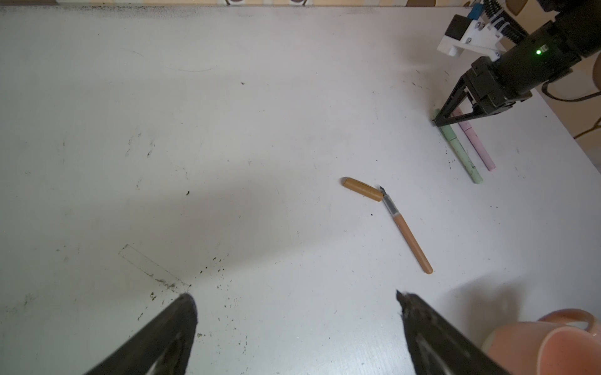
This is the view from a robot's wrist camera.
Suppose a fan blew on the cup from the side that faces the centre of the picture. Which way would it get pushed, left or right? right
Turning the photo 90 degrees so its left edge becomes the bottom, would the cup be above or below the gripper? above
